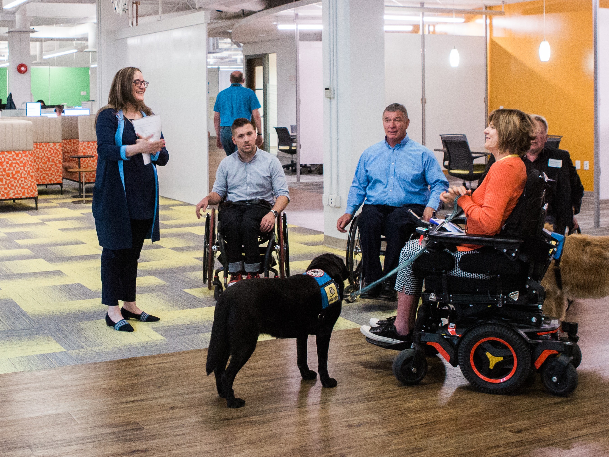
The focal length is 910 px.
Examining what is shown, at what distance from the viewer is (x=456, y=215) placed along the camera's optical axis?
4.18m

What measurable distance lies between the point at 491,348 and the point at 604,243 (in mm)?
913

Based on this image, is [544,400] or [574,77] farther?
[574,77]

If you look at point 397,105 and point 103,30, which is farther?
point 103,30

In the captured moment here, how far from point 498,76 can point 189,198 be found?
4962 mm

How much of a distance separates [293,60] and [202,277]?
10493 millimetres

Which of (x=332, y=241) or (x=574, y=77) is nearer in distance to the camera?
(x=332, y=241)

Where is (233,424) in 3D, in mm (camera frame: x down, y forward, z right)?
(691, 3187, -252)

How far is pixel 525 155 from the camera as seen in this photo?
16.3 ft

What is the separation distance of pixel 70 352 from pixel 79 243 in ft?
12.3

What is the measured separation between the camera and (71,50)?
1093 inches

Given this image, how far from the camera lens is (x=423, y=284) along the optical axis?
370cm

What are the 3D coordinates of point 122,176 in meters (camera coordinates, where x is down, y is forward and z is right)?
(-0.26, 4.38, -0.89)

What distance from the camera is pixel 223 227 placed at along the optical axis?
509 cm

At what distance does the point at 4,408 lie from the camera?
331 cm

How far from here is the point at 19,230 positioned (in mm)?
8577

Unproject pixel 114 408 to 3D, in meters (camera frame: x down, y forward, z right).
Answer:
(0.67, 3.34, -0.71)

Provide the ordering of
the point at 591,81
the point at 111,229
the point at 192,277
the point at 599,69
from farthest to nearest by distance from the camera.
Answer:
1. the point at 591,81
2. the point at 599,69
3. the point at 192,277
4. the point at 111,229

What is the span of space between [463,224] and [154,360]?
1.59 m

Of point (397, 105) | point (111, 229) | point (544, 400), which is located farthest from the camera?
point (397, 105)

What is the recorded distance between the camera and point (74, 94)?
27.1 meters

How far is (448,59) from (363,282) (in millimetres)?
8399

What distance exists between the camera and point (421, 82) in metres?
12.9
